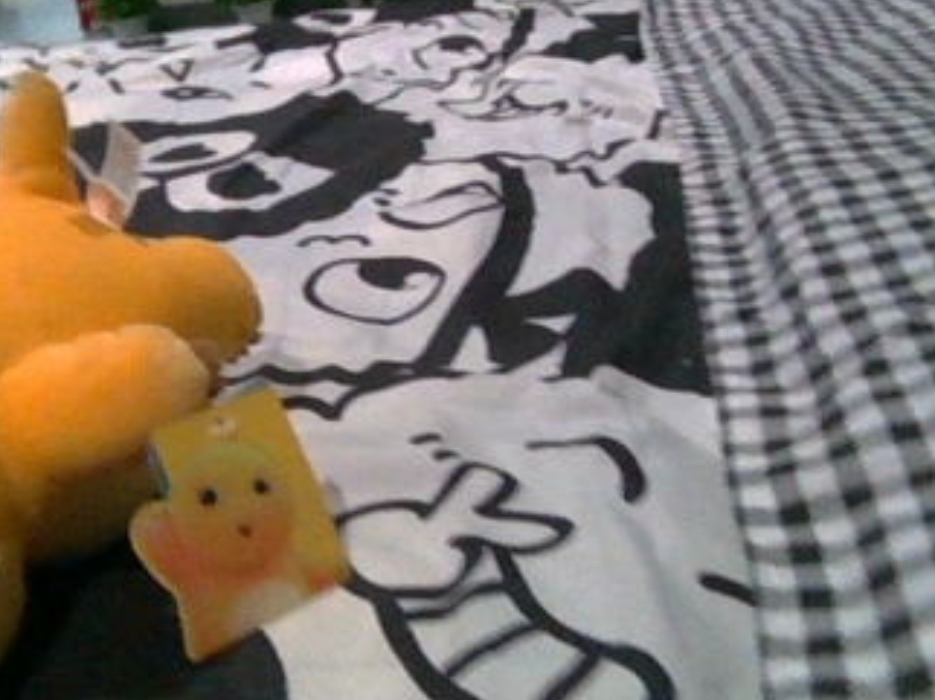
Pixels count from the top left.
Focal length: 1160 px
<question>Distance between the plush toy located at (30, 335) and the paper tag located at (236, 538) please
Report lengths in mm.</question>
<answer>About 85 mm</answer>
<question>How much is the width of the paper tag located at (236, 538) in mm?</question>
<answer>About 57 mm</answer>
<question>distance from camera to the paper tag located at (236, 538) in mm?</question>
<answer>About 330 mm</answer>
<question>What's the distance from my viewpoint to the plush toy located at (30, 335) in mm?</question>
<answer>About 343 mm</answer>
